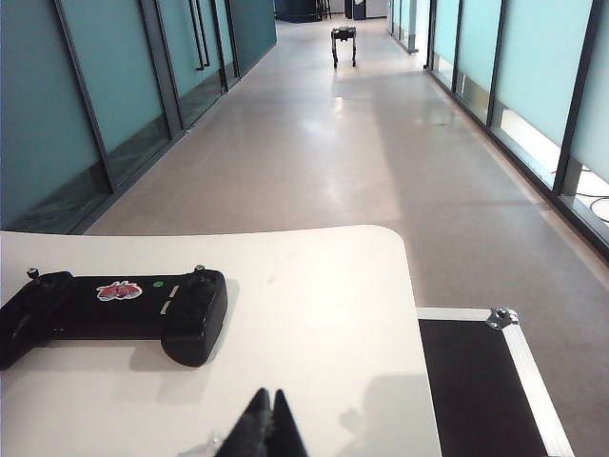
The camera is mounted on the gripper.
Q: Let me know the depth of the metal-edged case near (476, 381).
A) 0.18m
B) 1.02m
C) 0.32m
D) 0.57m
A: D
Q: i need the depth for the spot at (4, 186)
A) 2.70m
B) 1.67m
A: B
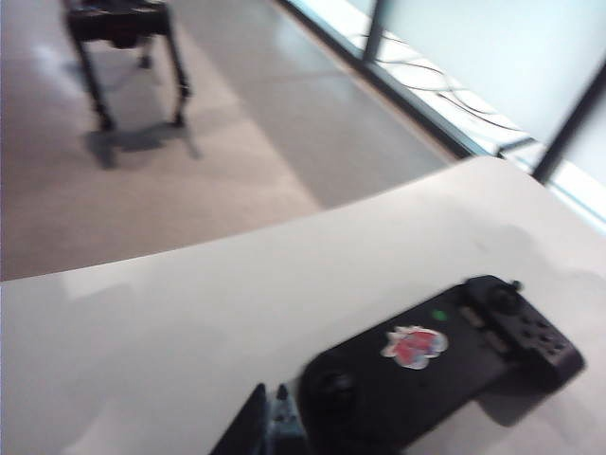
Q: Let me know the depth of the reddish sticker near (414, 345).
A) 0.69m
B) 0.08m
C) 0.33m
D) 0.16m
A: C
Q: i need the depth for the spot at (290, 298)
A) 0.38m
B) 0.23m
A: A
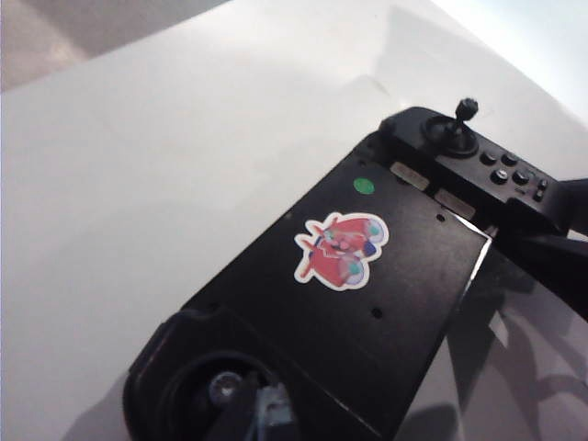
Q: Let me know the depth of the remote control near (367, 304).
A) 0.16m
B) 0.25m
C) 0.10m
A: A
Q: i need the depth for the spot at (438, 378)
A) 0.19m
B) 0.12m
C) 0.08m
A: A
